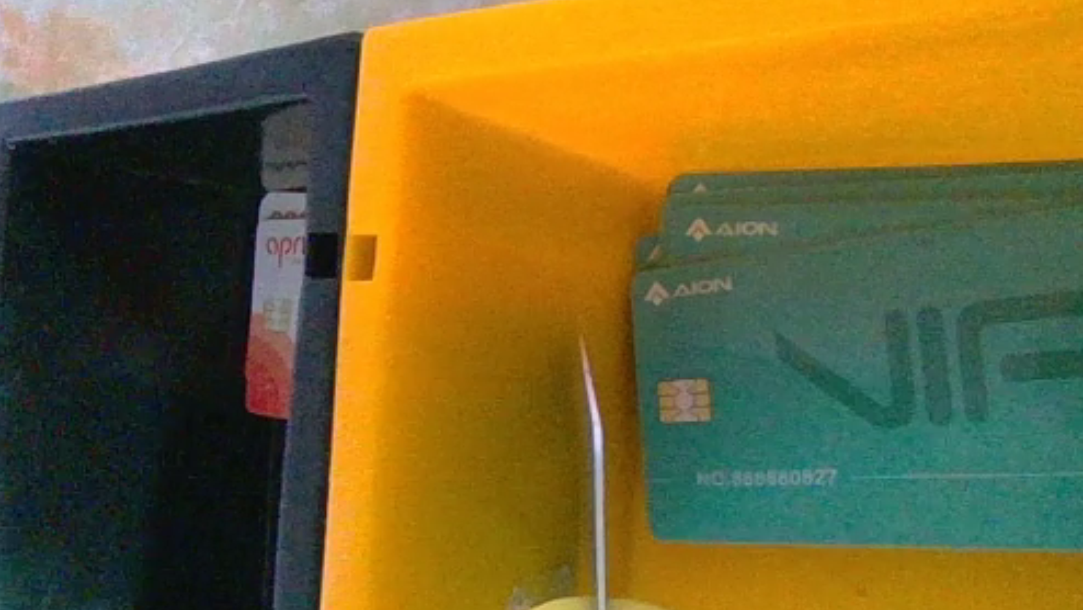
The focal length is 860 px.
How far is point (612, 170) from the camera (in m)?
0.165
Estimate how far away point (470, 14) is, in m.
0.118
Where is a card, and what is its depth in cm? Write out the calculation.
Position in the image: (913, 385)
Edge pixels: (869, 238), (906, 543)
Size in the image = √((906 - 869)² + (543 - 238)²) = 307 px
Actual size ≈ 5.3 cm
Depth = focal length · actual size / size in the image = 860 · 5.3 / 307 = 14.8 cm
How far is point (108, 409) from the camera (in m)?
0.205
